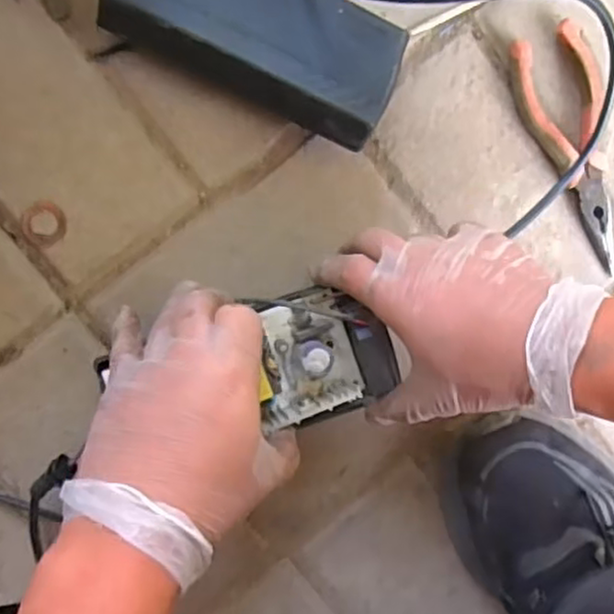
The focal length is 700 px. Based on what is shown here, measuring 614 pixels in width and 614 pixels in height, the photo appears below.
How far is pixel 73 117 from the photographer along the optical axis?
40.5cm

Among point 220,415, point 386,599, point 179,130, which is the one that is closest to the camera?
point 220,415

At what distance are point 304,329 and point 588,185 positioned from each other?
200mm

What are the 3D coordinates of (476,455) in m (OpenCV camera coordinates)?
(0.101, 0.088, 0.419)

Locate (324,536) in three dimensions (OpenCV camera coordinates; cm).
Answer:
(1.1, 14.4, 44.9)

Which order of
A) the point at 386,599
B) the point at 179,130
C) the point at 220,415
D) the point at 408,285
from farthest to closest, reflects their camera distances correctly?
the point at 386,599
the point at 179,130
the point at 408,285
the point at 220,415

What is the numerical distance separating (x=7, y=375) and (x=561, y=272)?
0.346m

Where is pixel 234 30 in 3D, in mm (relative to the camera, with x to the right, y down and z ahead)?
(-39, -148, 366)

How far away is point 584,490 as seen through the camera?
41.3 centimetres

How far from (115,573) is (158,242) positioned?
0.201 metres

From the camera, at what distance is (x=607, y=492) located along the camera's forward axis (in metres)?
0.418

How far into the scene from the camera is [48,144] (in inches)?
15.90

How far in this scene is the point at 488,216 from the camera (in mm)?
439

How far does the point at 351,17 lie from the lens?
38.6 centimetres

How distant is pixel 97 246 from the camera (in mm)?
414

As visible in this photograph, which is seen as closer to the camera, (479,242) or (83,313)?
(479,242)

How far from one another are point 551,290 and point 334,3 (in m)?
0.200

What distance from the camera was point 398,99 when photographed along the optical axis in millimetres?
425

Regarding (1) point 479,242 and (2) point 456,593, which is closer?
(1) point 479,242

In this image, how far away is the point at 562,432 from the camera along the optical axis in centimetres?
43.4

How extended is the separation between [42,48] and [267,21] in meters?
0.136

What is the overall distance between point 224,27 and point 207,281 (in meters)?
0.147

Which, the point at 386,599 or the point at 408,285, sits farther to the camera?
the point at 386,599
